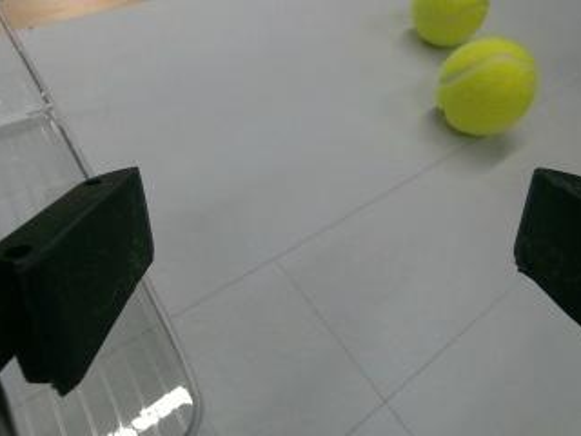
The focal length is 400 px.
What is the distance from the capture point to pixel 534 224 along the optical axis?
83mm

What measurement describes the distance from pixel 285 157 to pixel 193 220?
7.7cm

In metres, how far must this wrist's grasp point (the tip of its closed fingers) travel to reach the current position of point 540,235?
0.051

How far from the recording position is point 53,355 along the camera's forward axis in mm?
65

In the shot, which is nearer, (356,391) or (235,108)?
(356,391)

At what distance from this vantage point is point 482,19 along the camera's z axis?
334 mm

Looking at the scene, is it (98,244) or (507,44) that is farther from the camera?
(507,44)

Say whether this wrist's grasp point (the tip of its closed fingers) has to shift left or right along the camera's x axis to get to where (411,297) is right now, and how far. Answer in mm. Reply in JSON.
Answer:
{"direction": "right", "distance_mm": 57}

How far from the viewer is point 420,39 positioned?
371mm

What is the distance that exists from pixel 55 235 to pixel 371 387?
161 mm

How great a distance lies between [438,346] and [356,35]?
290 millimetres

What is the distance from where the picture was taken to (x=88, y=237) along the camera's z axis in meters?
0.073

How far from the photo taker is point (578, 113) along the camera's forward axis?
322mm

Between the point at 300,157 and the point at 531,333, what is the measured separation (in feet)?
0.567

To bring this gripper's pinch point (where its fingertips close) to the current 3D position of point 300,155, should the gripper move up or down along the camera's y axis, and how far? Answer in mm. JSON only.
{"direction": "up", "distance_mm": 38}

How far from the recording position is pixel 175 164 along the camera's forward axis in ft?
0.843

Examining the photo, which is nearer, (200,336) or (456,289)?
(200,336)

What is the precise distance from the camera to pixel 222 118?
285 millimetres

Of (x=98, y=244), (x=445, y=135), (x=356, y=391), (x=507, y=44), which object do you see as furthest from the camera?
(x=445, y=135)

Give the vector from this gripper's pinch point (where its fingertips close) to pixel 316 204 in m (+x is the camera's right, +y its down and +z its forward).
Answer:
(0.007, -0.004, 0.139)

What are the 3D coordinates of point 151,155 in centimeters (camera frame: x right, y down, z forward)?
(-9.0, -4.1, 26.0)

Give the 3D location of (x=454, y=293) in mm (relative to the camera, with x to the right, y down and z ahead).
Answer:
(92, 42, 217)

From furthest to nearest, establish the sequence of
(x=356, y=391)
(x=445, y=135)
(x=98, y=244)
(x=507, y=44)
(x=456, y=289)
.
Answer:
(x=445, y=135)
(x=507, y=44)
(x=456, y=289)
(x=356, y=391)
(x=98, y=244)

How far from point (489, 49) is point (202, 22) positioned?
0.247 meters

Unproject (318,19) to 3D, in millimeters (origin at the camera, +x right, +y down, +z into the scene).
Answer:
(27, -192, 378)

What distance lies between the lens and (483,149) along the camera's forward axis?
0.942 feet

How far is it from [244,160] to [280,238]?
6.5 cm
